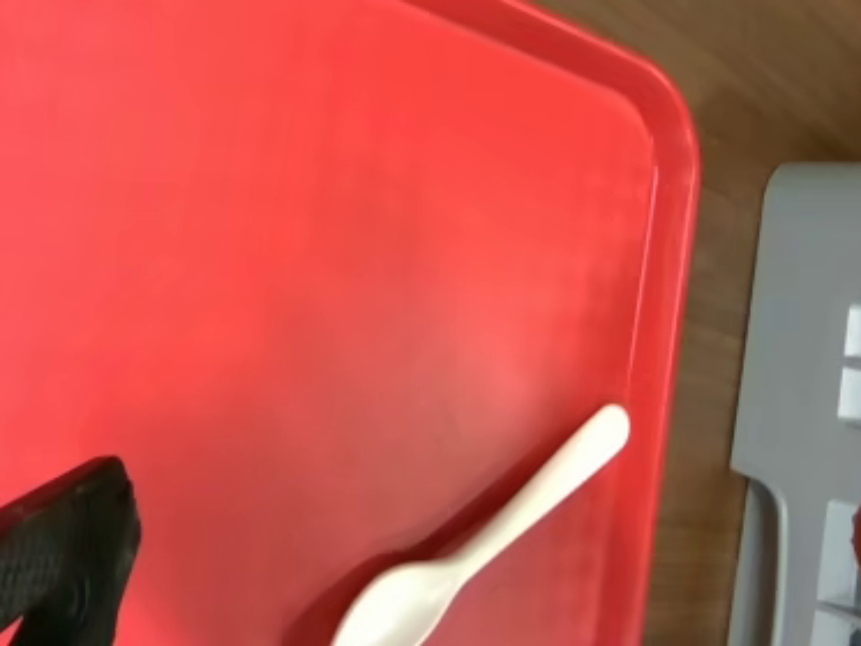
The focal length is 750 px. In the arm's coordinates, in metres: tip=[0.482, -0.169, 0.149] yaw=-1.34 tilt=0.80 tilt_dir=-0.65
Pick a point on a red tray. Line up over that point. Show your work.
Red tray: pixel (238, 220)
Going straight down, the gripper lands at: (168, 352)
Error right in the picture ≈ 0.019 m
Error up in the picture ≈ 0.039 m
Picture right, in the arm's axes = (cos(yaw), sin(yaw)) = (cos(-1.34), sin(-1.34)) = (0.229, -0.973)
Picture up, in the arm's axes = (-sin(yaw), cos(yaw)) = (0.973, 0.229)
Move = error right * picture right + error up * picture up = 0.019 * (0.229, -0.973) + 0.039 * (0.973, 0.229) = (0.042, -0.010) m
New position = tip + move = (0.482, -0.169) + (0.042, -0.010) = (0.524, -0.179) m
Length of the move = sqrt(0.042^2 + (-0.010)^2) = 0.043 m
Lined up before moving (within 0.02 m)? 0.043 >= 0.02, so no
